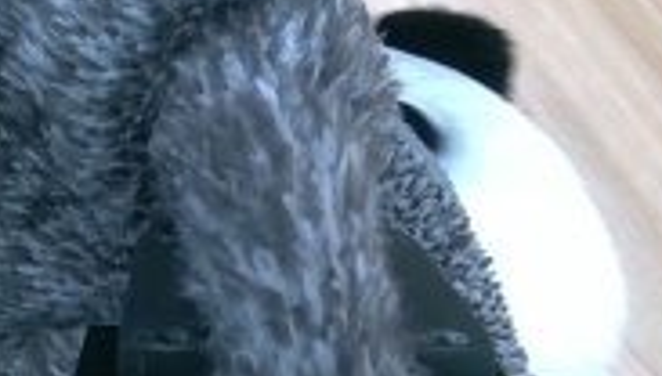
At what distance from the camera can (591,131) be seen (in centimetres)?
24.7

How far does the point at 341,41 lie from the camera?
0.095m

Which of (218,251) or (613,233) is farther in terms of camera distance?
(613,233)

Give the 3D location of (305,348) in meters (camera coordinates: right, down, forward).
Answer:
(-0.003, 0.015, 0.074)

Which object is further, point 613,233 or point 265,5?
point 613,233

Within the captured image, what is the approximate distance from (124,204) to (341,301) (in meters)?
0.041

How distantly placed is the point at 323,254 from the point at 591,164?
181mm

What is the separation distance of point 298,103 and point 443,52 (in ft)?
0.355

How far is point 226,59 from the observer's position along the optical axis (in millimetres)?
90

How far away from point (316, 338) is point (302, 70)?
0.104 feet

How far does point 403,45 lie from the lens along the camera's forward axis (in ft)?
0.622

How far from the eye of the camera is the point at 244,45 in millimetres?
91

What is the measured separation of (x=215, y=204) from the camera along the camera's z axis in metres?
0.084

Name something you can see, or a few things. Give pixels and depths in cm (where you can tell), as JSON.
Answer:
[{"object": "grey fur", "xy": [63, 77], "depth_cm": 9.5}, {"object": "panda", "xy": [533, 254]}]

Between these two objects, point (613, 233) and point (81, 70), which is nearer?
point (81, 70)

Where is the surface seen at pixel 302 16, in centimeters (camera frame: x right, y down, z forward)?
(-0.4, -2.0, 9.4)

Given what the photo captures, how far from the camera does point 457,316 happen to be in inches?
3.36

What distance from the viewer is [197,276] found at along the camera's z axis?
0.083 meters
